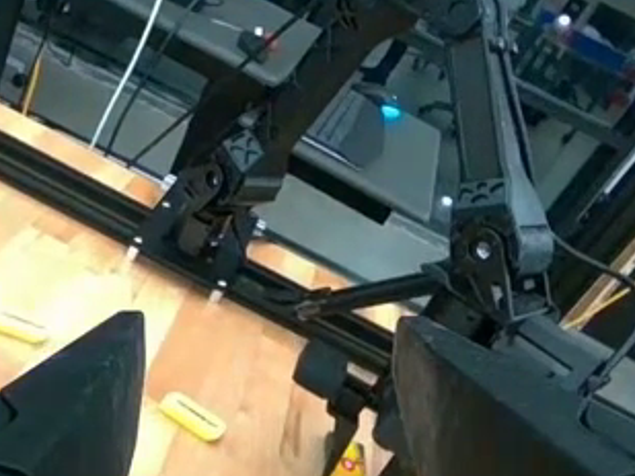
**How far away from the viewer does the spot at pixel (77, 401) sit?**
Estimated at 7cm.

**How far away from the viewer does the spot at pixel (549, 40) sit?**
Estimated at 363cm.

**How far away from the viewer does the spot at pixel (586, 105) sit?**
Estimated at 376cm.

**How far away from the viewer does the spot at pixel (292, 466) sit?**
Estimated at 61cm.

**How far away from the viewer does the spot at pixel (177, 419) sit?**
Estimated at 58cm.

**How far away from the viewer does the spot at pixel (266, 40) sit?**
Estimated at 118cm.

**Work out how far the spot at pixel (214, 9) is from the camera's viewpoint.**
The spot at pixel (214, 9) sits about 132cm away.

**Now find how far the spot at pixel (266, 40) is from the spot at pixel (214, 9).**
Straight line: 21cm.

